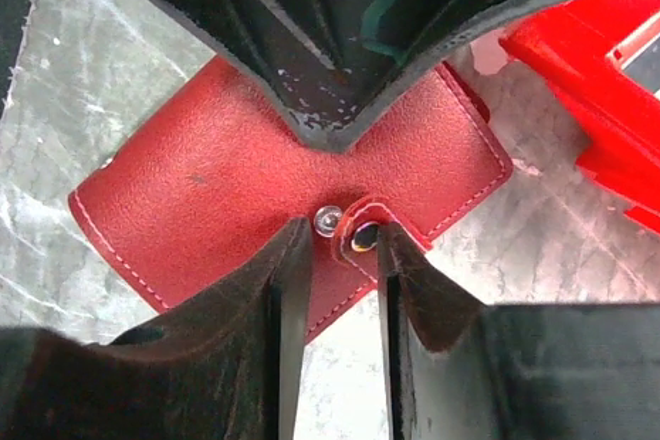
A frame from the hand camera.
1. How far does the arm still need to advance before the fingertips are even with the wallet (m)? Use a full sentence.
The fingertips would come level with the wallet after a forward move of 0.011 metres.
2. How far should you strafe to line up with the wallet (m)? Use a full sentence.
To be in line with the wallet, the fingertips should slide 0.037 metres to the left.
